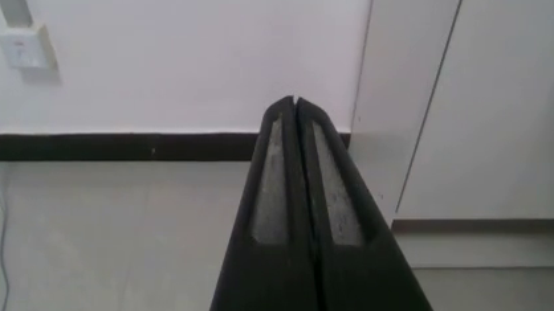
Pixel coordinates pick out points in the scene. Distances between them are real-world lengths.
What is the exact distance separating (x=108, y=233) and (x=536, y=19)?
22.81 inches

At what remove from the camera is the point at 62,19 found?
1.799 ft

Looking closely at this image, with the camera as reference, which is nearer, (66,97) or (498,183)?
(498,183)

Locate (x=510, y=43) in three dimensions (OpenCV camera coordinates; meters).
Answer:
(0.201, -0.097, 0.370)

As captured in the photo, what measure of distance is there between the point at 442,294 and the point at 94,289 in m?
0.467

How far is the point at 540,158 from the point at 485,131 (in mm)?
86

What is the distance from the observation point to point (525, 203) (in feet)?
1.732

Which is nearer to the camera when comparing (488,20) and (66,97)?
(488,20)

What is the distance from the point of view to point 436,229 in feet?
2.096

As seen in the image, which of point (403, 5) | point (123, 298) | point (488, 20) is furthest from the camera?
point (123, 298)

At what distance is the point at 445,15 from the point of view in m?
0.348

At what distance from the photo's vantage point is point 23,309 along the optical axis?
0.541m

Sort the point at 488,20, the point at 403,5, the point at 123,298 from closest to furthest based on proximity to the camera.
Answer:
the point at 488,20
the point at 403,5
the point at 123,298

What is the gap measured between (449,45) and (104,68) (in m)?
0.462

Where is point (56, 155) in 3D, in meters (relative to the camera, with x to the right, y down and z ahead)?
(-0.362, 0.000, 0.679)

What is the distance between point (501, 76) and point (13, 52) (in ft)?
1.929

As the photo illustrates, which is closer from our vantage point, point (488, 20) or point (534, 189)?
point (488, 20)

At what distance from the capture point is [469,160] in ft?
1.532

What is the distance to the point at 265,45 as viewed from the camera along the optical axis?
596mm

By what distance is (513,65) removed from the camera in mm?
387

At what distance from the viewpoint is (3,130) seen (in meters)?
0.652

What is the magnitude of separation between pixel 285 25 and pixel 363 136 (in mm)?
194

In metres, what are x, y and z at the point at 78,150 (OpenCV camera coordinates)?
(-0.322, -0.009, 0.676)
